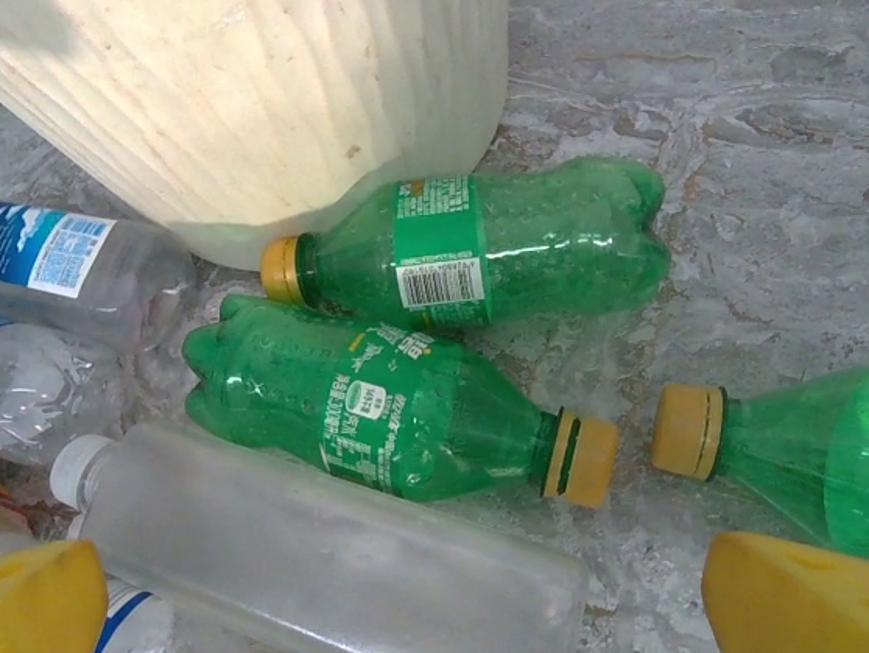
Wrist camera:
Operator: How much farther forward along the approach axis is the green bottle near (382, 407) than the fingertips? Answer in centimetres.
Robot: About 10.1cm.
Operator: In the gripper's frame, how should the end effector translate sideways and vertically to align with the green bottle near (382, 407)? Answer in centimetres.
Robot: It's 0.6cm left and 3.4cm down.
